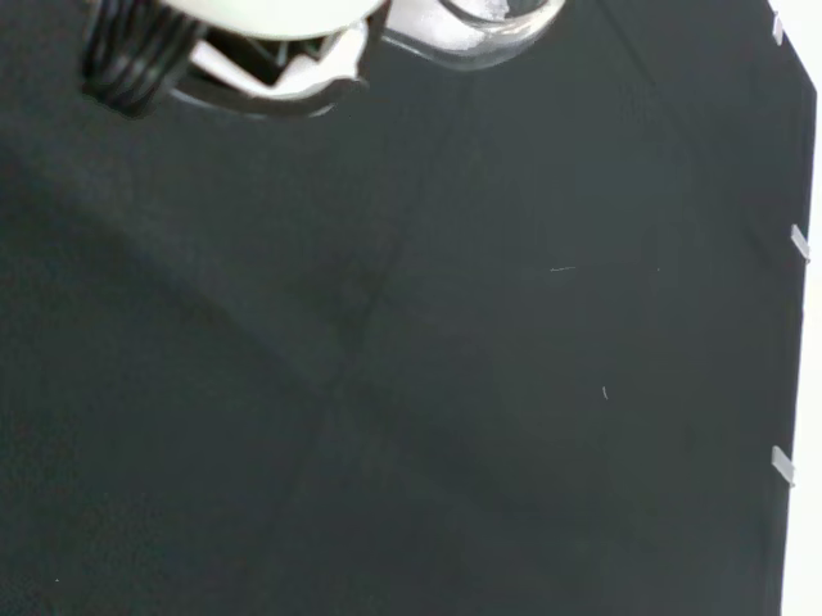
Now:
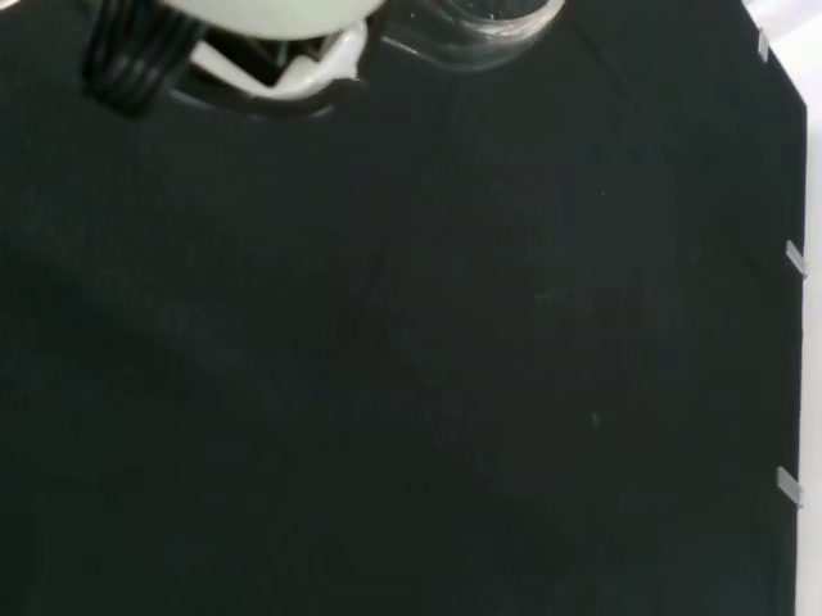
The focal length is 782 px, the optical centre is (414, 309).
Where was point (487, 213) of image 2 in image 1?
[508, 186]
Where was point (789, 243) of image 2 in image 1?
[794, 227]
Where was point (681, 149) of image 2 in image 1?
[695, 130]
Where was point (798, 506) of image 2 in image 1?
[790, 484]
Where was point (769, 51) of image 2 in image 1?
[784, 36]
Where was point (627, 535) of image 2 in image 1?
[629, 506]
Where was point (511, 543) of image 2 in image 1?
[520, 509]
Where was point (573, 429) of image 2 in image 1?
[582, 401]
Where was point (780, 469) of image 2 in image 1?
[775, 448]
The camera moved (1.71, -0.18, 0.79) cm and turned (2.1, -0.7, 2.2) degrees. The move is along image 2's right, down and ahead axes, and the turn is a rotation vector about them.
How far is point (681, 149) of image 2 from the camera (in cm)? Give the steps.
Match in image 1: (695, 130)
Lens distortion: small
Corrected for the turn = (695, 130) rotated by (-2.1, 0.7, -2.2) degrees = (697, 148)
Shift in x = 697 - 681 = 16 px
Pixels from centre = 697 - 414 = 283 px
Depth = (focal length · move right - pixels from centre · move ahead) / shift = (782 · 1.71 - 283 · 0.79) / 16 = (1337.22 - 223.57) / 16 = 1113.65 / 16 = 69.6 cm
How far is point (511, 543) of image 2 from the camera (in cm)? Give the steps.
Match in image 1: (520, 509)
Lens distortion: small
Corrected for the turn = (520, 509) rotated by (-2.1, 0.7, -2.2) degrees = (539, 536)
Shift in x = 539 - 511 = 28 px
Pixels from centre = 539 - 414 = 125 px
Depth = (focal length · move right - pixels from centre · move ahead) / shift = (782 · 1.71 - 125 · 0.79) / 28 = (1337.22 - 98.75) / 28 = 1238.47 / 28 = 44.2 cm
